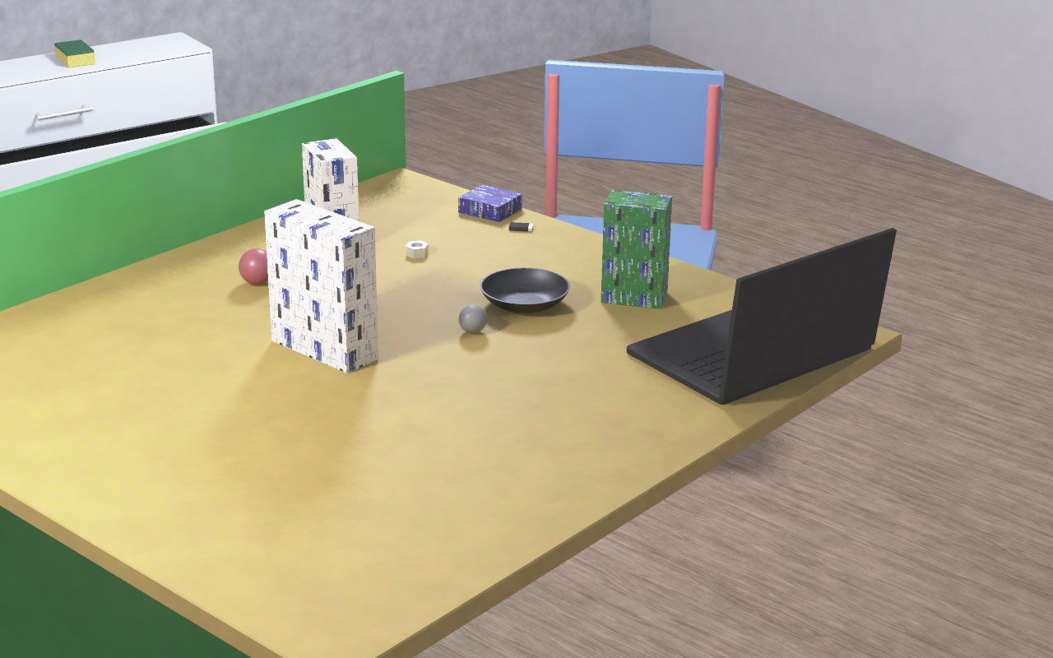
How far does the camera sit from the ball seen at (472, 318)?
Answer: That's 2.59 m.
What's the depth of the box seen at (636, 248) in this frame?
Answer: I'd estimate 2.66 m.
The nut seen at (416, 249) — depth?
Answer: It's roughly 2.86 m from the lens.
